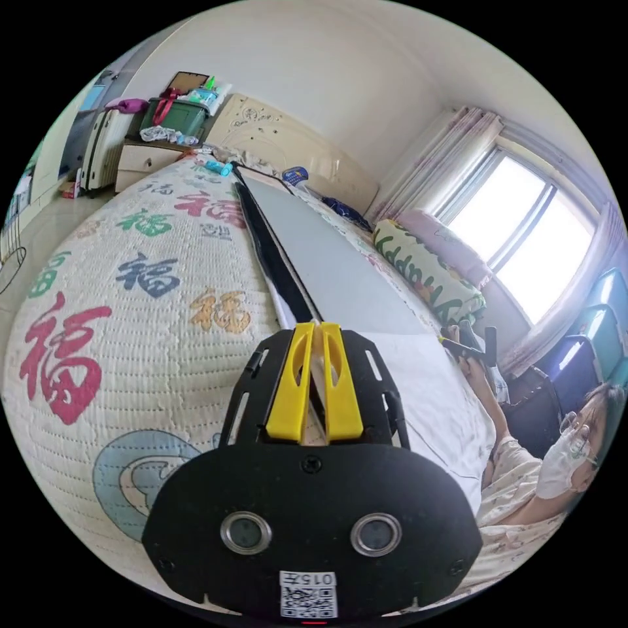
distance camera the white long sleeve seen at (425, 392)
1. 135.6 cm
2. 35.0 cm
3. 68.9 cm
2

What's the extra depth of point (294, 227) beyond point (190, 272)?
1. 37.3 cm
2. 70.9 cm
1

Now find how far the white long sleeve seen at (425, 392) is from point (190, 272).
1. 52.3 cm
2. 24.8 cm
1

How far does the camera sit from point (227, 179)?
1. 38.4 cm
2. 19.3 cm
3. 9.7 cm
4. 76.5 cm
4

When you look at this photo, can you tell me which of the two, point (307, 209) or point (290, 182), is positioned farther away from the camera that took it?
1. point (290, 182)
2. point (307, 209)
1

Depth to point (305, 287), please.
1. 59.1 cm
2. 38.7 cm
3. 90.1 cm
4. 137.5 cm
2

